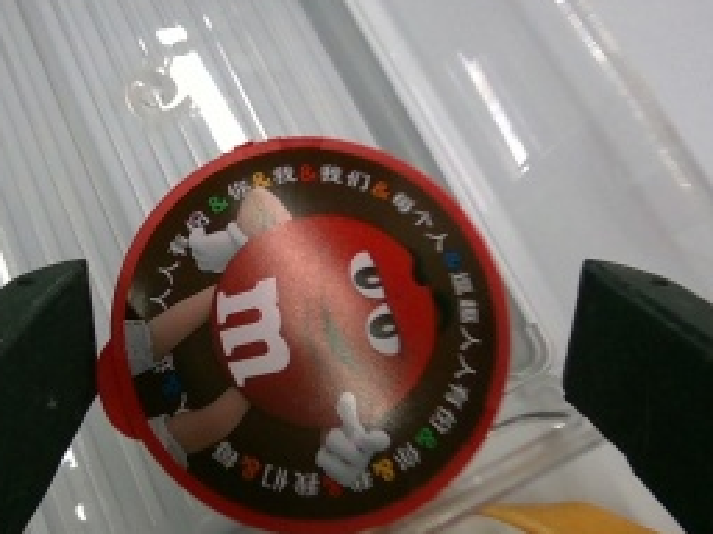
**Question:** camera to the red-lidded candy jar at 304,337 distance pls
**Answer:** 93 millimeters

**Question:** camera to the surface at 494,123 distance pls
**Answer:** 204 millimeters

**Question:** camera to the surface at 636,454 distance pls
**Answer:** 86 millimeters

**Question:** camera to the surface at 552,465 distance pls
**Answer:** 178 millimeters

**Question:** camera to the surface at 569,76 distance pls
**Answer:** 215 millimeters

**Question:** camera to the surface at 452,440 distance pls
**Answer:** 95 millimeters

